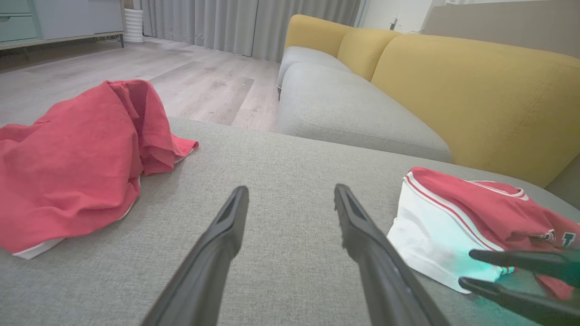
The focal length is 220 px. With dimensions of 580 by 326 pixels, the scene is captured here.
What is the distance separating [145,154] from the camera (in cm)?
24.8

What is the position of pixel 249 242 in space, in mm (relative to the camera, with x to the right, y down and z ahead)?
(-39, 69, 216)

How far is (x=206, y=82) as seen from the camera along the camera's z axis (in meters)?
1.881

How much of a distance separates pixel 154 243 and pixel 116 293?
0.046m

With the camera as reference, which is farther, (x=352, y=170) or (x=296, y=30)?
(x=296, y=30)

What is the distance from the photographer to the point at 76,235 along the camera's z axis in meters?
0.173

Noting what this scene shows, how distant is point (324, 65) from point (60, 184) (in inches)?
65.65

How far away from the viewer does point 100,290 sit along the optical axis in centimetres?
16.0

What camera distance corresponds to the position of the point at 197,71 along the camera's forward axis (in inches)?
83.46

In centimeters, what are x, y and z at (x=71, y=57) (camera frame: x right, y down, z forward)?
(-186.2, -98.6, 177.6)

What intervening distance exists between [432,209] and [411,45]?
1261 millimetres

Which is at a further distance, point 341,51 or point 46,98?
point 341,51

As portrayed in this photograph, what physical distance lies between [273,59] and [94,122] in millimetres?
3755

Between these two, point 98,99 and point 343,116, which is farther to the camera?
point 343,116

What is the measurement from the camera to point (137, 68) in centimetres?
186.5

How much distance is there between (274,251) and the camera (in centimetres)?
21.2

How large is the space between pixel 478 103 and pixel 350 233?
0.900 meters

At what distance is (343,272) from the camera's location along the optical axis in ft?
0.680

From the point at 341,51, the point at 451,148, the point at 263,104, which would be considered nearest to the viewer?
the point at 451,148

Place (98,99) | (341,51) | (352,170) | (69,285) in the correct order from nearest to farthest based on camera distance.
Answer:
(69,285) → (98,99) → (352,170) → (341,51)

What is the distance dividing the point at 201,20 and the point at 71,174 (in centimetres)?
391.4

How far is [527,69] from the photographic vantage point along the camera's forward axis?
58.4cm

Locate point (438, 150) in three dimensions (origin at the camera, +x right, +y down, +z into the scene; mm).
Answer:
(480, -73, 704)
